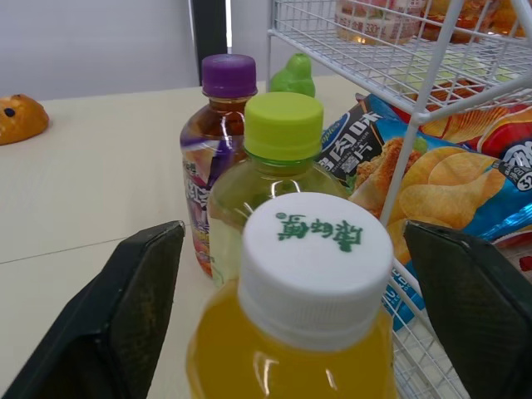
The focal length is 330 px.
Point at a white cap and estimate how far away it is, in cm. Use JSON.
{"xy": [314, 276], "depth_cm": 6.1}
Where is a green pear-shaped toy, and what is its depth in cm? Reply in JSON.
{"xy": [294, 78], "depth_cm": 48.6}
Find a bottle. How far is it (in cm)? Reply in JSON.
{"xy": [213, 133], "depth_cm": 18.3}
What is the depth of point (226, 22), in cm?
70.0
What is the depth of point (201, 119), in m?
0.190
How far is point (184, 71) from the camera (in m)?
0.746
